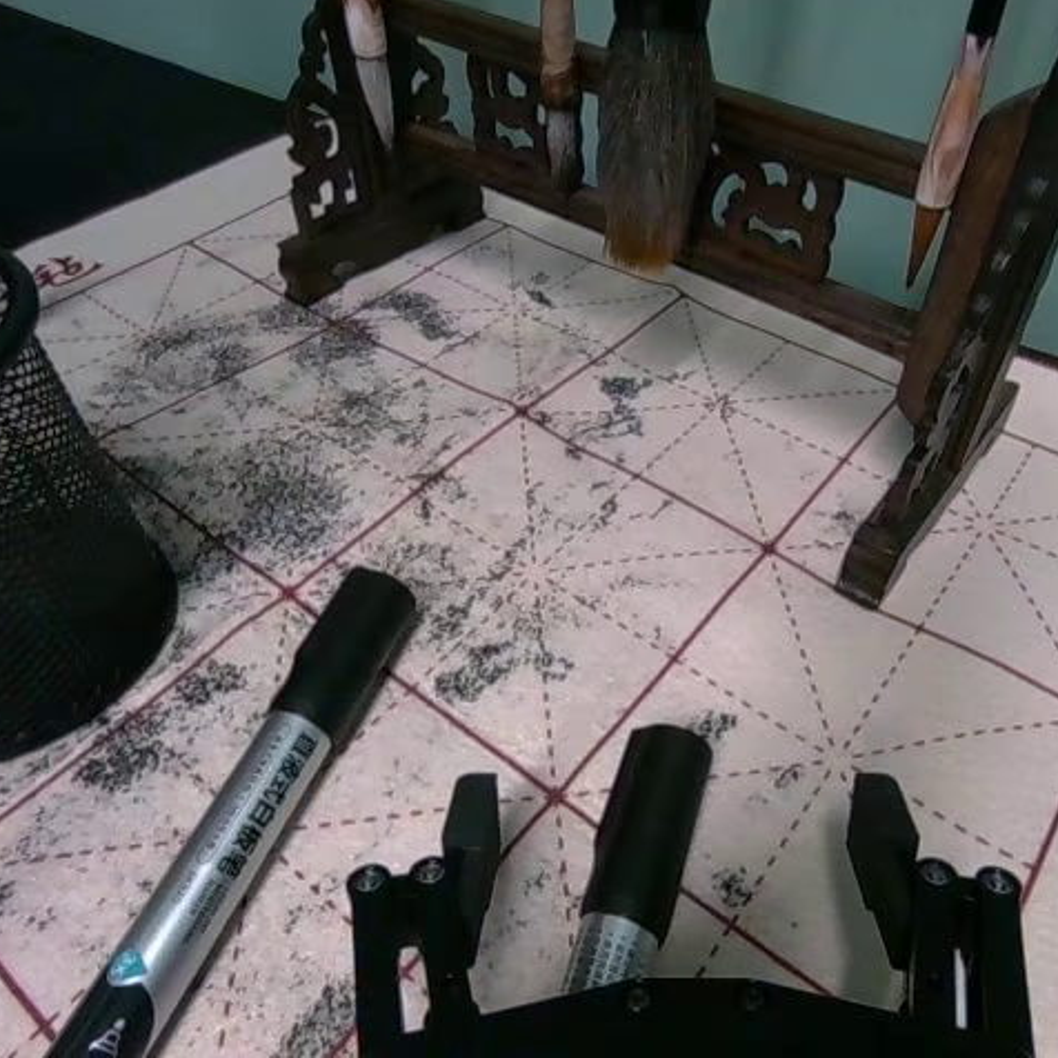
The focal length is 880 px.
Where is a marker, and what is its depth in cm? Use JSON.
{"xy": [345, 656], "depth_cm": 21.5}
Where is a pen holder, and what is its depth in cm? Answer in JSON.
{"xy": [50, 581], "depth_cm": 19.6}
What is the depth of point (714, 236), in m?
0.268
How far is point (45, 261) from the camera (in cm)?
36.8
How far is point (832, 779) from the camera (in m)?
0.212
